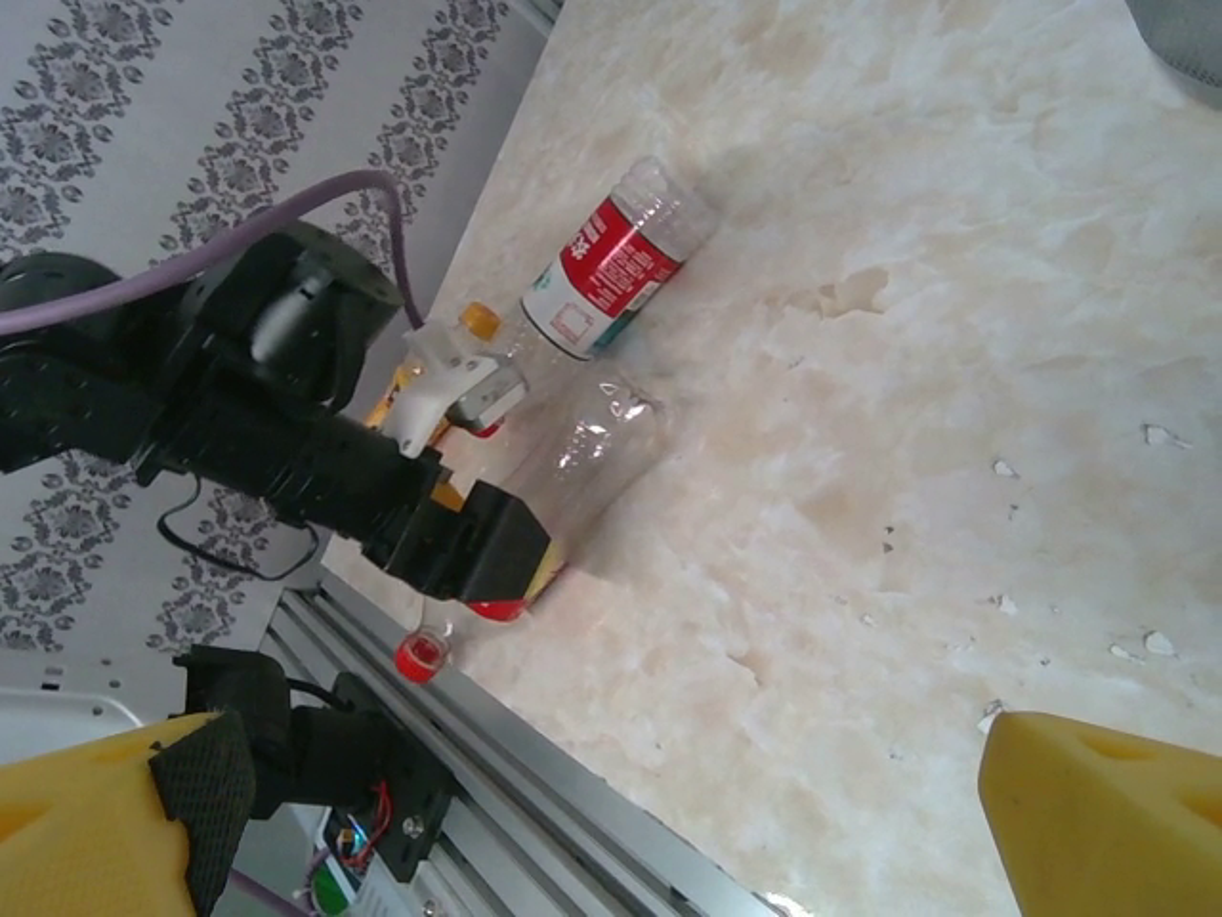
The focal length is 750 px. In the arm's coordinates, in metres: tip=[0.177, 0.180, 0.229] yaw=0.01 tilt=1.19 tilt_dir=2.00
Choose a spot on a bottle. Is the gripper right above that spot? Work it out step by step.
Bottle: at (608, 438)
Spot straight below the gripper: (1127, 851)
Gap right in the image ≈ -0.216 m
Gap up in the image ≈ 0.252 m
Image right, in the arm's axes = (cos(yaw), sin(yaw)) = (cos(0.01), sin(0.01)) = (1.000, 0.010)
Image up, in the arm's axes = (-sin(yaw), cos(yaw)) = (-0.010, 1.000)
Move = gap right × image right + gap up × image up = -0.216 × (1.000, 0.010) + 0.252 × (-0.010, 1.000) = (-0.219, 0.250) m
New position = tip + move = (0.177, 0.180) + (-0.219, 0.250) = (-0.042, 0.430) m
Length of the move = √((-0.219)² + 0.250²) = 0.332 m
Lined up (within 0.02 m)? 0.332 ≥ 0.02, so no
